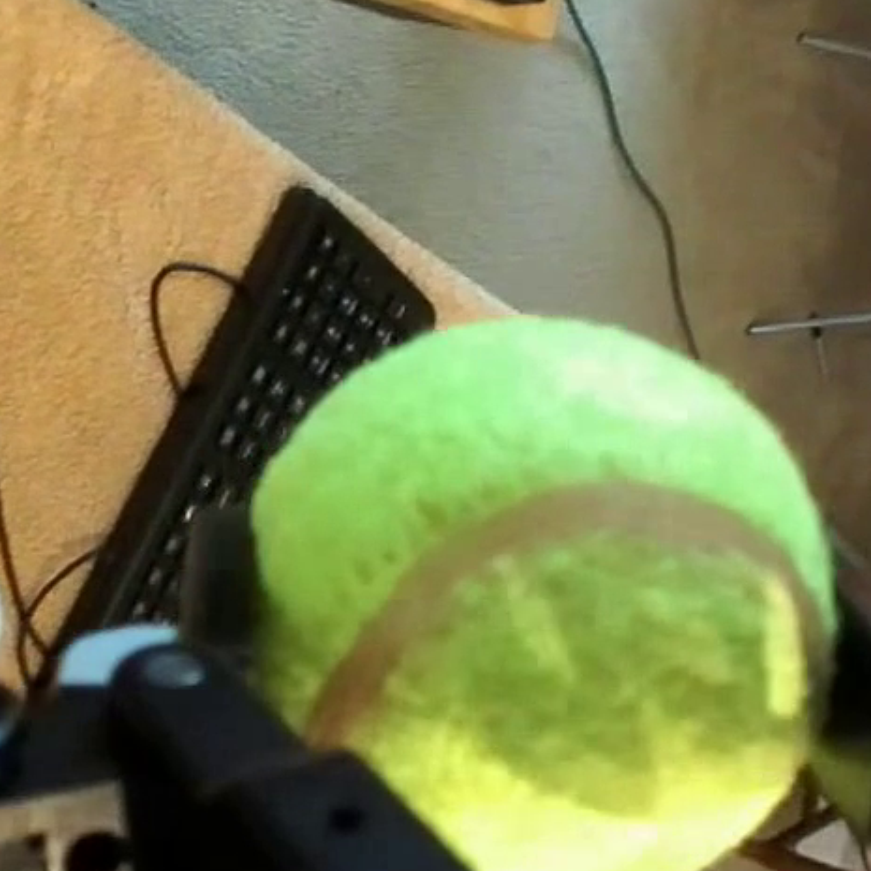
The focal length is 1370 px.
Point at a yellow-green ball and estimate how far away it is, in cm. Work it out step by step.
Pixel: (583, 727)
Endpoints: (325, 401), (790, 782)
Size in the image = √((790 - 325)² + (782 - 401)²) = 601 px
True size ≈ 6.2 cm
Depth = focal length · true size / size in the image = 1370 · 6.2 / 601 = 14.1 cm
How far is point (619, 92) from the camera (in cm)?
214.9
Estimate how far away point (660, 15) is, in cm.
218.0
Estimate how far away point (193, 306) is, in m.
0.738
